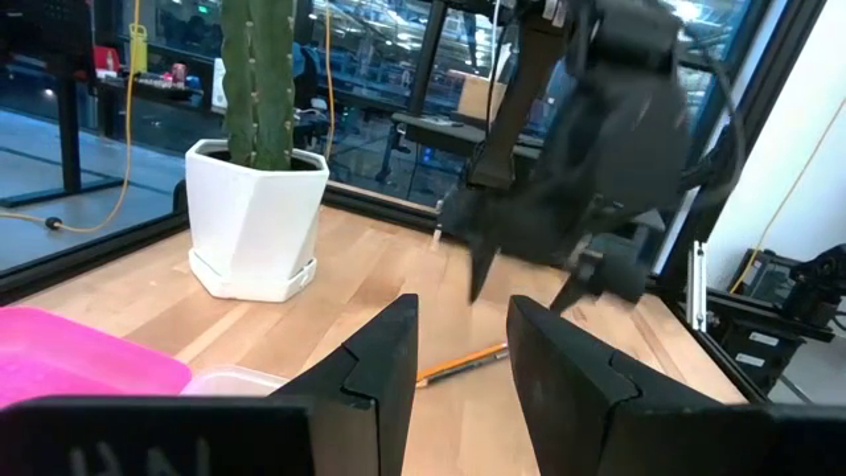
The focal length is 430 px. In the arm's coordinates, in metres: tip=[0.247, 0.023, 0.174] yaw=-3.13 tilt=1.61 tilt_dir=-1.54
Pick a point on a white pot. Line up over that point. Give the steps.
White pot: pixel (254, 206)
Going straight down, the gripper lands: below the picture
Error right in the picture ~ -0.155 m
Error up in the picture ~ 0.278 m
Picture right, in the arm's axes = (cos(yaw), sin(yaw)) = (cos(-3.13), sin(-3.13)) = (-1.000, -0.012)
Picture up, in the arm's axes = (-sin(yaw), cos(yaw)) = (0.012, -1.000)
Move = error right * picture right + error up * picture up = -0.155 * (-1.000, -0.012) + 0.278 * (0.012, -1.000) = (0.158, -0.276) m
New position = tip + move = (0.247, 0.023) + (0.158, -0.276) = (0.405, -0.253) m
Length of the move = sqrt(0.158**2 + (-0.276)**2) = 0.318 m
Lined up before the move (within 0.02 m)? 0.318 >= 0.02, so no
